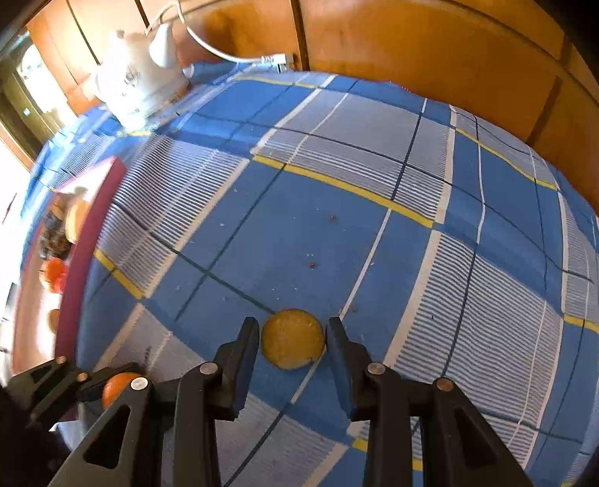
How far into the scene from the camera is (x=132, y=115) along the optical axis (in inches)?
11.00

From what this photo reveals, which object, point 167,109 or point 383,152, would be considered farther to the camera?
point 167,109

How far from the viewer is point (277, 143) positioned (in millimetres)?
214

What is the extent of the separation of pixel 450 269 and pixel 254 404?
0.517 feet

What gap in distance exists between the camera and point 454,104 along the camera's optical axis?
249 millimetres

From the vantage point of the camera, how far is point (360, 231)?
16.3 centimetres

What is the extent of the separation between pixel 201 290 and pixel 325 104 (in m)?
0.237

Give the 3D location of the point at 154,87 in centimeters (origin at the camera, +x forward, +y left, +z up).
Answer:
(26.0, 22.6, 25.4)

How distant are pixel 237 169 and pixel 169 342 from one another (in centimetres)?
15.6

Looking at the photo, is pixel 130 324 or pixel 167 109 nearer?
pixel 130 324

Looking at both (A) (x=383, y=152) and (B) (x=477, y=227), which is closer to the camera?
(B) (x=477, y=227)

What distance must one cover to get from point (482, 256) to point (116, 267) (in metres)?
0.297

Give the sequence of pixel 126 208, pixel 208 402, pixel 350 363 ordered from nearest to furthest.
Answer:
pixel 208 402 < pixel 350 363 < pixel 126 208

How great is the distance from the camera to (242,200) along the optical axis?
0.612 feet

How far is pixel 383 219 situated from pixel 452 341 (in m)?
0.099

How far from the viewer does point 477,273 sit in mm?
137

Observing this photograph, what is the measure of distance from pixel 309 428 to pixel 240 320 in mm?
81

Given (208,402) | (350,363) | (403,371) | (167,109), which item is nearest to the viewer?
(208,402)

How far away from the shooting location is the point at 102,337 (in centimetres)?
12.7

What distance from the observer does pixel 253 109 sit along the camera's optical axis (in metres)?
0.251

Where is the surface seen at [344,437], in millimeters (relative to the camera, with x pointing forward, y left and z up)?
(100, -28, -111)

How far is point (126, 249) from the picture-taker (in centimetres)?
16.5

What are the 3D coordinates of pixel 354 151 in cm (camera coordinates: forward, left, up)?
(19.8, -4.9, 8.3)
